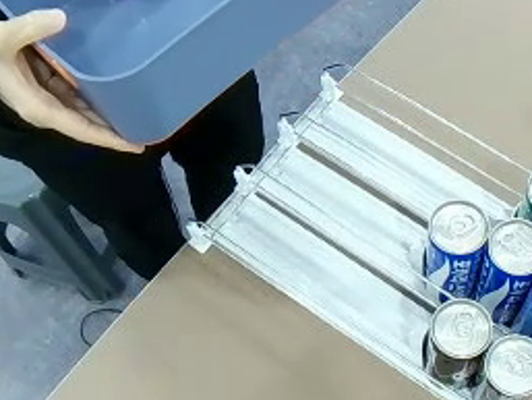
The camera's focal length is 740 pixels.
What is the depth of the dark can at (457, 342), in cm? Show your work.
Physical span ≈ 4.7 cm
Opposite edges: (429, 334), (485, 350)
Span in the image = √((485 − 429)² + (350 − 334)²) = 58 px
Distance from the camera = focal length × physical span ÷ span in the image = 740 × 4.7 ÷ 58 = 60.0 cm
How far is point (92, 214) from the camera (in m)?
1.035
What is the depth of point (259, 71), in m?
1.946
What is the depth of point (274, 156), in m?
0.801
